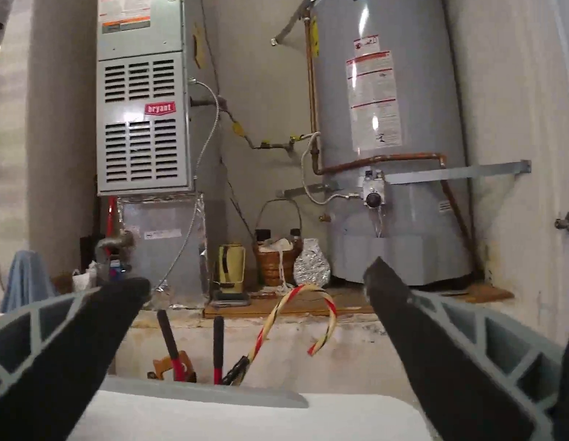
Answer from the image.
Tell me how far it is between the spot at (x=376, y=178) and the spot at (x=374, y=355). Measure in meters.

That's roughly 0.62 m.

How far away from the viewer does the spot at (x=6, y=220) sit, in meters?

Depth: 1.20 m.

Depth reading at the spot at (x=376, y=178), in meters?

Close to 1.31 m.

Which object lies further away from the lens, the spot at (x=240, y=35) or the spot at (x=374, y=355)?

It's the spot at (x=240, y=35).

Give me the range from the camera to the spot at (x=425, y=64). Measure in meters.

1.35 m, roughly.

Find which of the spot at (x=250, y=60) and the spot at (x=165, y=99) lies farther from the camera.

The spot at (x=250, y=60).

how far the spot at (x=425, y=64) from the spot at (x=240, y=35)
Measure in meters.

That's roughly 1.10 m.

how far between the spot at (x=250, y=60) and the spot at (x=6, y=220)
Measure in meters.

1.47 m

